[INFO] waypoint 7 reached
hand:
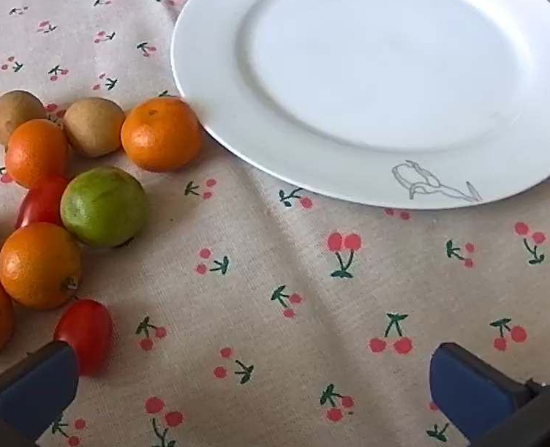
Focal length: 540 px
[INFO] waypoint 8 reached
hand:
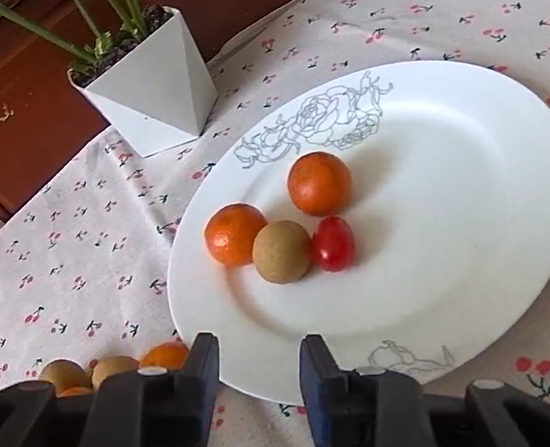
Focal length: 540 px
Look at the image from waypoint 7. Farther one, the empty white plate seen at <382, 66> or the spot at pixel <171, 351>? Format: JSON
{"estimate": "empty white plate seen at <382, 66>"}
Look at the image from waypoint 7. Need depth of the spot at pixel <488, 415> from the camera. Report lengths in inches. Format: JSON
{"estimate_in": 3.9}
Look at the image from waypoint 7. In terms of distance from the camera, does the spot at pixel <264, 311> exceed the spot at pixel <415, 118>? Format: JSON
{"estimate": false}
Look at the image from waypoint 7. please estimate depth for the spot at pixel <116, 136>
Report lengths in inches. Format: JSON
{"estimate_in": 8.4}
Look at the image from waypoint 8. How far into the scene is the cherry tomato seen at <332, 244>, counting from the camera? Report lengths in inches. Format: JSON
{"estimate_in": 9.1}
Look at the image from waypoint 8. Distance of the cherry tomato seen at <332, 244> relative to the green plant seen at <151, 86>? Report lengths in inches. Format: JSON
{"estimate_in": 7.6}
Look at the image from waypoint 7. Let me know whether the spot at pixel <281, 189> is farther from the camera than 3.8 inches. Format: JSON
{"estimate": true}
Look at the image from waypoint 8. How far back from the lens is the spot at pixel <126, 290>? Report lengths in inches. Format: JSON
{"estimate_in": 12.2}
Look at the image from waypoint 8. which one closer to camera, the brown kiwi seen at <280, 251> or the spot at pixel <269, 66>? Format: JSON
{"estimate": "brown kiwi seen at <280, 251>"}
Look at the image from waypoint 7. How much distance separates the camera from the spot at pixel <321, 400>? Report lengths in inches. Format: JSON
{"estimate_in": 6.6}
